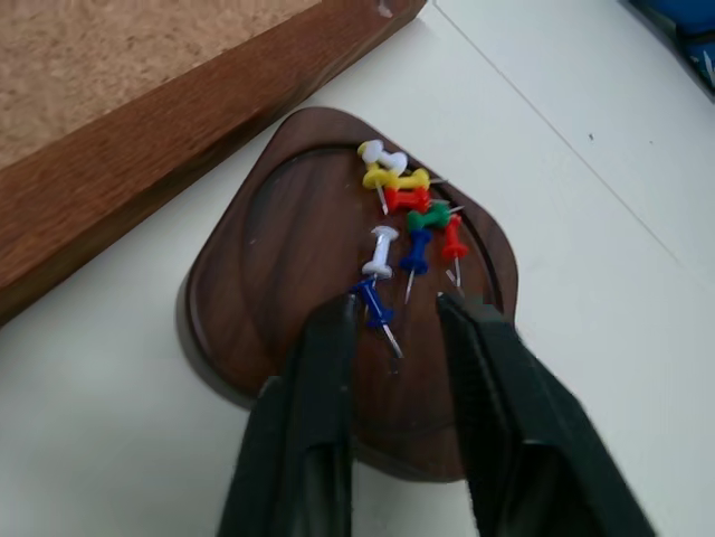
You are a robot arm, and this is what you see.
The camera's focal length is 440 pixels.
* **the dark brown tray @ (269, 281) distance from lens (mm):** 107
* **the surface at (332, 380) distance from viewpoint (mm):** 68
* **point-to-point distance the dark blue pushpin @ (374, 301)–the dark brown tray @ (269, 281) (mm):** 29
